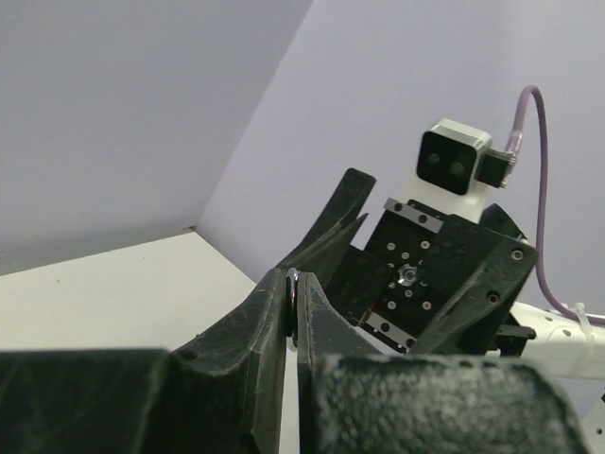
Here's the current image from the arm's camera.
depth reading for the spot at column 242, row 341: 82 mm.
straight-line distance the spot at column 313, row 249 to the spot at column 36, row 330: 478 mm.
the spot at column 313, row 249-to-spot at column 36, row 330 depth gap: 288 mm.
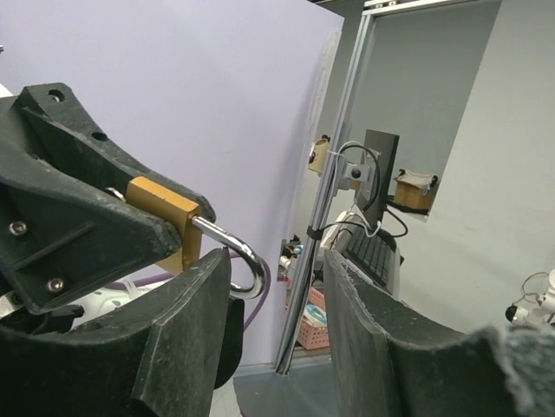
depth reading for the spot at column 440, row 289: 2549 mm.
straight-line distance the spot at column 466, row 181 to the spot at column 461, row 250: 462 mm.
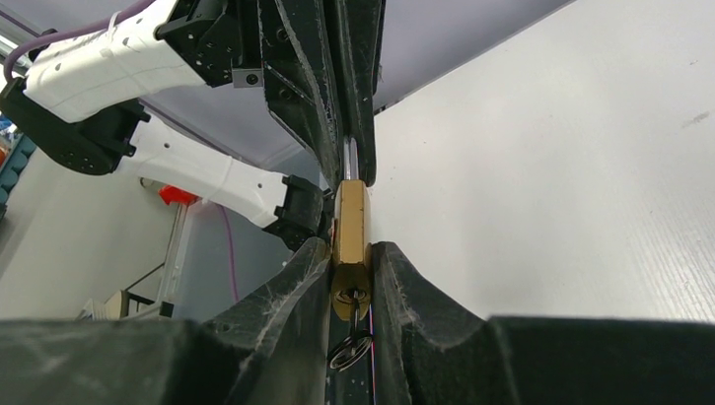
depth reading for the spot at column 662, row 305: 382 mm.
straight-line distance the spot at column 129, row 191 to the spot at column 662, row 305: 2746 mm.
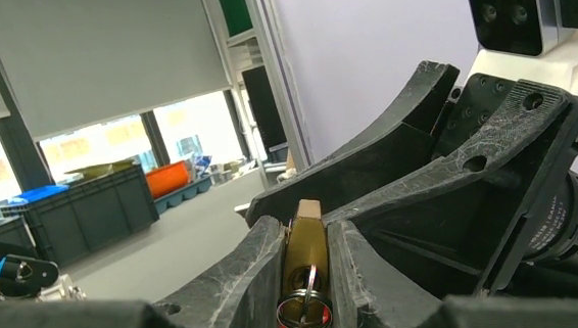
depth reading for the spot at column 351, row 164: 198 mm.
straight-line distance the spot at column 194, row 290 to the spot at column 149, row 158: 2871 mm.
